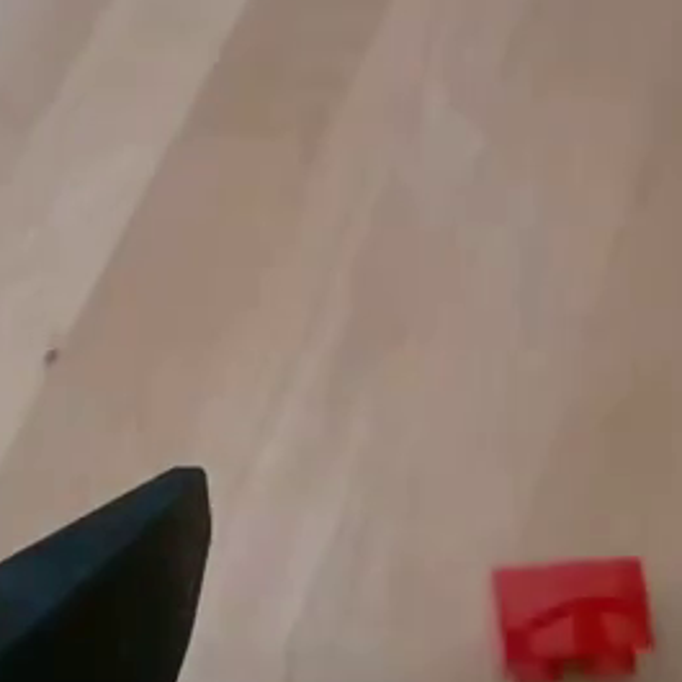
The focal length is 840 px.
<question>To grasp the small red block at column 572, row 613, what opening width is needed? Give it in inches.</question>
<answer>The small red block at column 572, row 613: about 1.4 inches.</answer>
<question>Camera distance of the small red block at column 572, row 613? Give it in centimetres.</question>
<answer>It's 19.4 centimetres away.</answer>
